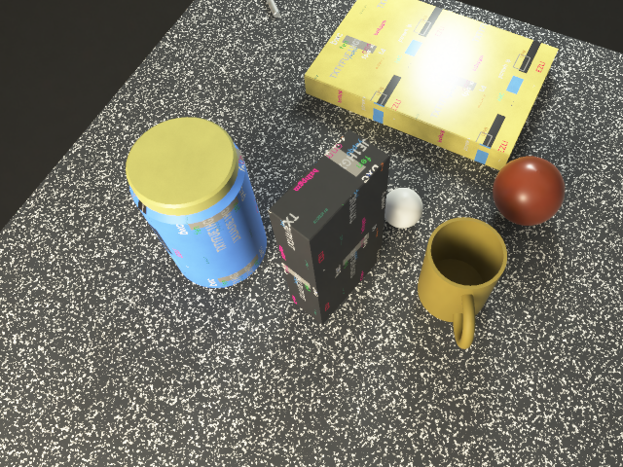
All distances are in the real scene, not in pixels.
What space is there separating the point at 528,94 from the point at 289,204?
0.348 m

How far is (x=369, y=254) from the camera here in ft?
1.700

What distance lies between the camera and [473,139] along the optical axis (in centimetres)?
58.2

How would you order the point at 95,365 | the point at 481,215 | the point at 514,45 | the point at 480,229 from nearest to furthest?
1. the point at 480,229
2. the point at 95,365
3. the point at 481,215
4. the point at 514,45

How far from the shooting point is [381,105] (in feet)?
2.003

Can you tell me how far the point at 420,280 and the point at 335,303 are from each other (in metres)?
0.080

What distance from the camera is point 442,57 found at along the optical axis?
2.082 ft

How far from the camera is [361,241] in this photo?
47.5cm

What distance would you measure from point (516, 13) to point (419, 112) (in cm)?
153.8

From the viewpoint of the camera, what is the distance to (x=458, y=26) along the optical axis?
0.654 m

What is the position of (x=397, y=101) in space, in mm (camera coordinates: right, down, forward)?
(91, -140, 610)

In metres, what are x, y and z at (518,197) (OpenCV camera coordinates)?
(0.189, -0.033, 0.520)

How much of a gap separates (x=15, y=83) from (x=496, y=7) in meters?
1.570

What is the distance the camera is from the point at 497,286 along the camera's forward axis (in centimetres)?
54.0

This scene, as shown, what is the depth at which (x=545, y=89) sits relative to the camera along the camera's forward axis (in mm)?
642

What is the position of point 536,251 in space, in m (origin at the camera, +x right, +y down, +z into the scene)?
(0.220, 0.018, 0.553)

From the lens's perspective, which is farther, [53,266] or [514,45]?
[514,45]

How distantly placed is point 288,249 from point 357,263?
0.097 m

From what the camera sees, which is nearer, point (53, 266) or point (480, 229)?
point (480, 229)

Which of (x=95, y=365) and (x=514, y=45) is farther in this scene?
(x=514, y=45)

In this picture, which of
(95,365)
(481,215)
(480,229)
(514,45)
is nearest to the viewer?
(480,229)

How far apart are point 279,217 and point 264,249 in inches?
6.85

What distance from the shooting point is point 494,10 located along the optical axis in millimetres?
1906
